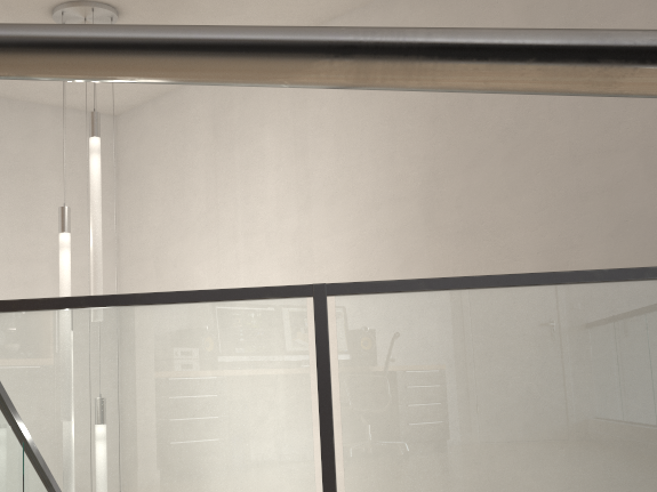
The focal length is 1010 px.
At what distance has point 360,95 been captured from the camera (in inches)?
223

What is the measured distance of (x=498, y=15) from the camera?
498 centimetres

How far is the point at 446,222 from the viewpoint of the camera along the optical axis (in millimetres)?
5156

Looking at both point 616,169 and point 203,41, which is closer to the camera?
point 203,41

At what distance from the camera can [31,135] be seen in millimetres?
7094

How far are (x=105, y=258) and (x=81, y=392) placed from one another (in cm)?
344

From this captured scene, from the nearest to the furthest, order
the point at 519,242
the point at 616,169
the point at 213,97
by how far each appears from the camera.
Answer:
the point at 616,169 → the point at 519,242 → the point at 213,97

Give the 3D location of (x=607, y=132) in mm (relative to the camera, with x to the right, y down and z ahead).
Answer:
(1216, -496, 4512)

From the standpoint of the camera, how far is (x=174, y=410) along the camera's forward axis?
158 inches

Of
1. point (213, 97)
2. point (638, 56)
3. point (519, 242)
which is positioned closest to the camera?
point (638, 56)

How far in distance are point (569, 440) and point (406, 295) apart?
0.82m

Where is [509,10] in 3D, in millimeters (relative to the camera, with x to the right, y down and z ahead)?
(870, -1139, 4941)

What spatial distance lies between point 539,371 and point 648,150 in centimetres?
111

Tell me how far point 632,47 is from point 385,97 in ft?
17.6

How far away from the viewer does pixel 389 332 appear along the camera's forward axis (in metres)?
4.03

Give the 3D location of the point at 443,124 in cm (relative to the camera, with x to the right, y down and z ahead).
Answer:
(59, -62, 520)

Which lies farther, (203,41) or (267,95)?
(267,95)

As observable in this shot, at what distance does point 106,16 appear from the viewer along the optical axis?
551 cm

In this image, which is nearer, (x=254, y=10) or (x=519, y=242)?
(x=519, y=242)

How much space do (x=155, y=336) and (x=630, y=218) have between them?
2066 mm

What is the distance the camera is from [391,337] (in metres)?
4.02

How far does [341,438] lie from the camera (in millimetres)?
5623

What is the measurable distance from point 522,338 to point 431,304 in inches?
14.7
